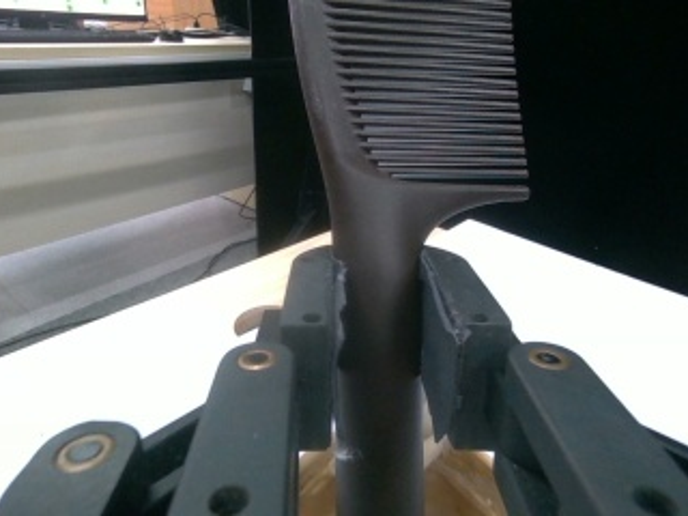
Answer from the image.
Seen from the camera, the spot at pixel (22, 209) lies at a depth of 1.14 meters.
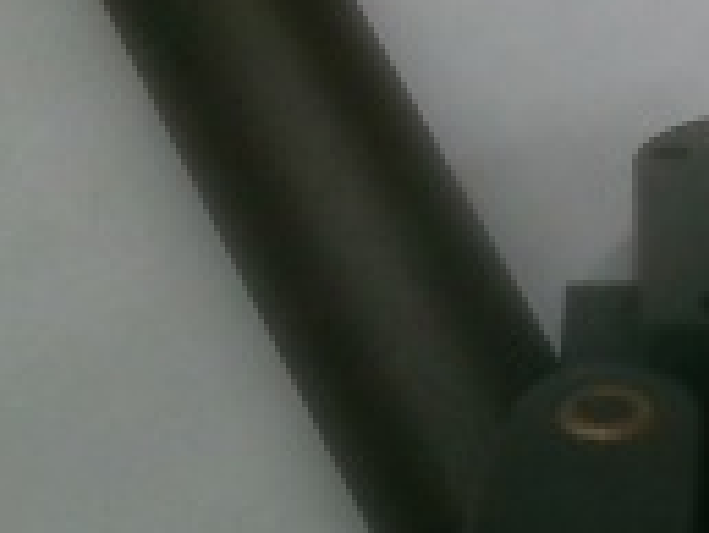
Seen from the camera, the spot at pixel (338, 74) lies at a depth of 0.08 meters.
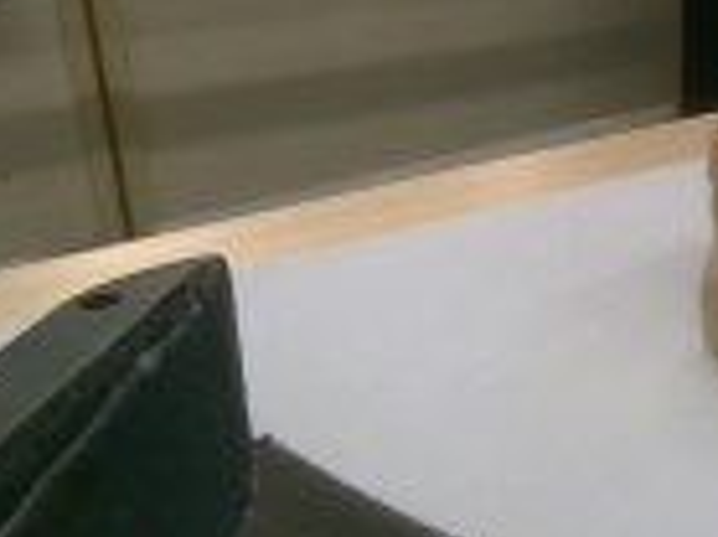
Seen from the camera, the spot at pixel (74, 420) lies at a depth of 0.08 meters.
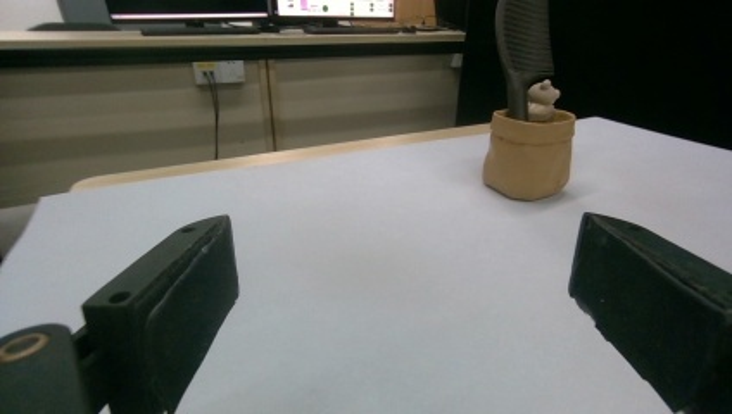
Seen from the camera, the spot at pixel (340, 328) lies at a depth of 0.22 meters.
